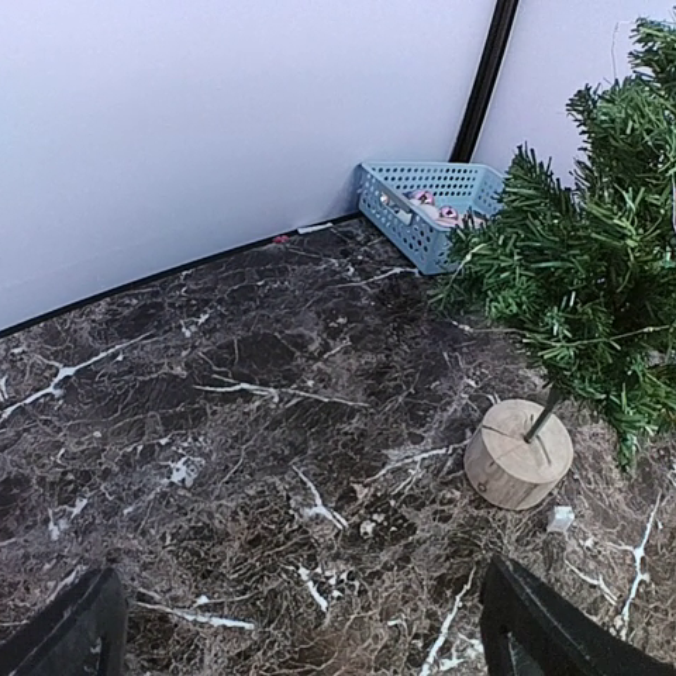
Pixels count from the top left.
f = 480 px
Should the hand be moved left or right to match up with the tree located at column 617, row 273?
right
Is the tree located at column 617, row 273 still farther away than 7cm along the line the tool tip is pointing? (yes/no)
yes
